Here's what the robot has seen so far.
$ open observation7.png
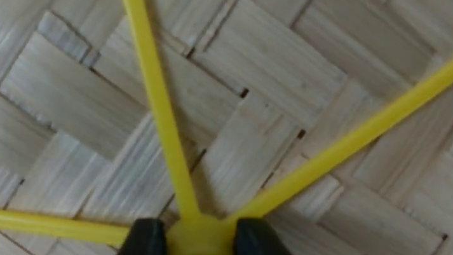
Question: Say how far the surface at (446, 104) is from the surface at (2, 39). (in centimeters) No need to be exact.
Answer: 9 cm

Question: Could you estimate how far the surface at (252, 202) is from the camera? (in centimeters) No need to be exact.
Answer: 12 cm

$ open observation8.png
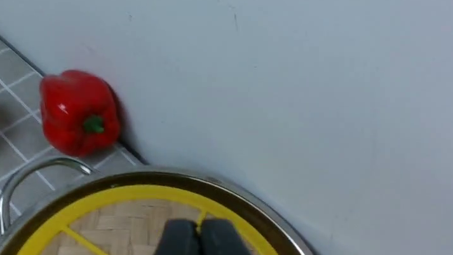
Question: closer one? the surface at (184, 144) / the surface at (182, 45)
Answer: the surface at (182, 45)

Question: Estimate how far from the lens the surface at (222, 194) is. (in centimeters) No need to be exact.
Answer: 48 cm

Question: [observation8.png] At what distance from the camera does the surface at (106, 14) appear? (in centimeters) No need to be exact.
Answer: 48 cm

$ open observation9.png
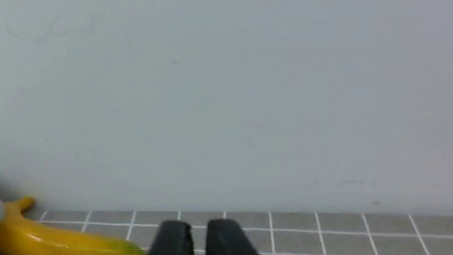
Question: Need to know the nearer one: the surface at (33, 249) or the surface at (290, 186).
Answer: the surface at (33, 249)

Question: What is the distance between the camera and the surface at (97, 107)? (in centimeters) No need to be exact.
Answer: 55 cm

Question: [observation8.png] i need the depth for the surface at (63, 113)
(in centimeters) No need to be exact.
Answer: 54 cm

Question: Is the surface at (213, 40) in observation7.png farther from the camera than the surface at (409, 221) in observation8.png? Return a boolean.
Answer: false

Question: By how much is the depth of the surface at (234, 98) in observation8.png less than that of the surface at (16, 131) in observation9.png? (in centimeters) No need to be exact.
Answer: 14 cm

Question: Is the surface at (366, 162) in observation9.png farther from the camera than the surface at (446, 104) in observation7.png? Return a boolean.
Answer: true

